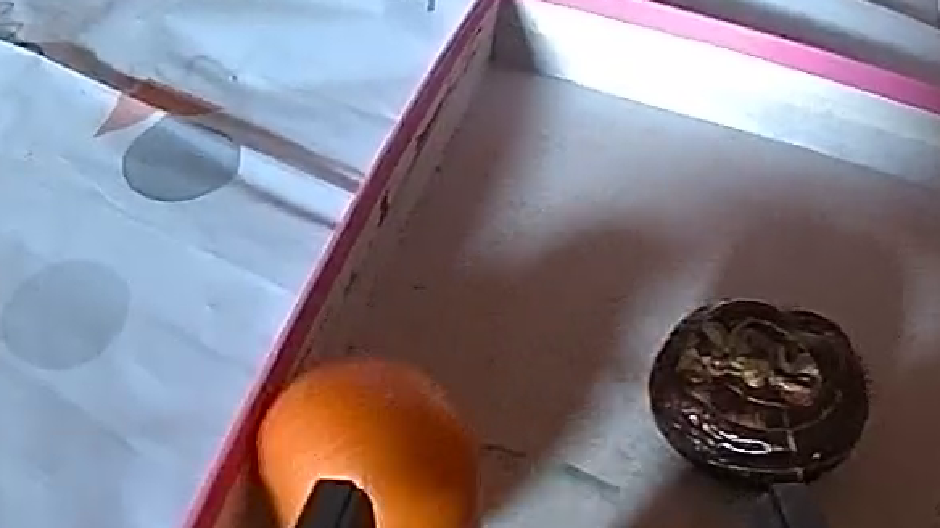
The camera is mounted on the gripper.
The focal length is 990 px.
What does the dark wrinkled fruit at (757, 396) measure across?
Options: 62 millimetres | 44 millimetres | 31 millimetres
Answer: 44 millimetres
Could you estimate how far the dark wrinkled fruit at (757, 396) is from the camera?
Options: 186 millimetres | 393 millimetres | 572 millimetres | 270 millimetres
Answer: 186 millimetres
